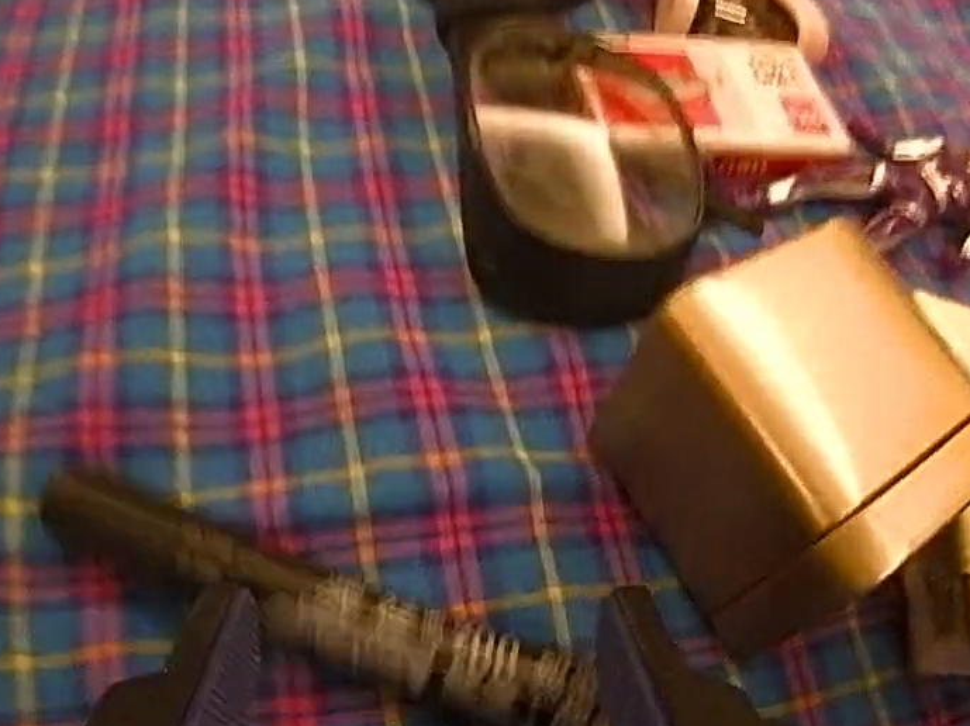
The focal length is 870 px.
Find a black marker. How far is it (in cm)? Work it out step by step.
Position in the image: (317, 609)
Edge pixels: (315, 659), (348, 575)
Size in pixels = sqrt((348 - 315)^2 + (659 - 575)^2) = 90 px
Physical size ≈ 1.4 cm
Distance from the camera = focal length * physical size / size in pixels = 870 * 1.4 / 90 = 13.5 cm
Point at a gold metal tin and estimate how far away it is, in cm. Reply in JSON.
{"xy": [803, 427], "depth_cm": 11.3}
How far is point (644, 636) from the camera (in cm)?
10.0
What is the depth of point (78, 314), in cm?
15.9
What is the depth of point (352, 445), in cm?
15.2
